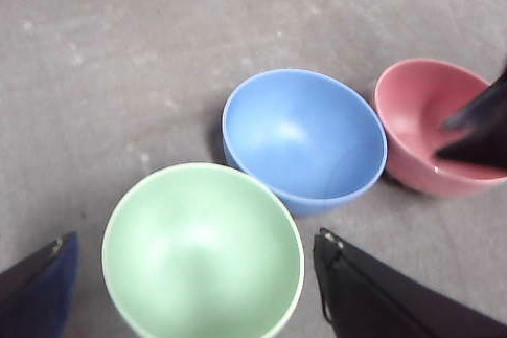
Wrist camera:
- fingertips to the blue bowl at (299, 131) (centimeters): 38
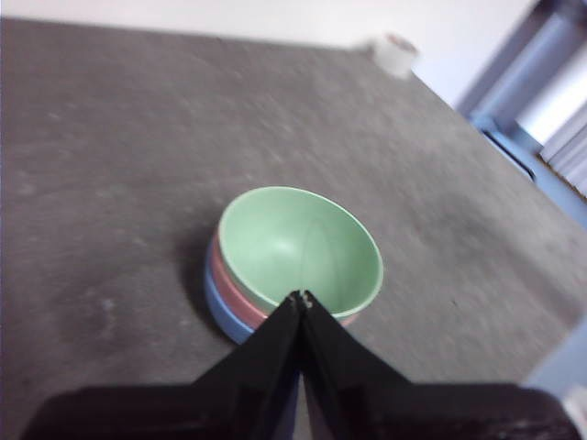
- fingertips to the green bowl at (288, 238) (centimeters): 32
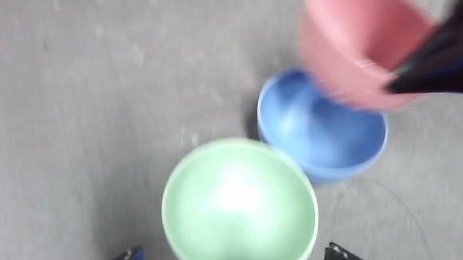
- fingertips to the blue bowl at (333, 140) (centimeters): 36
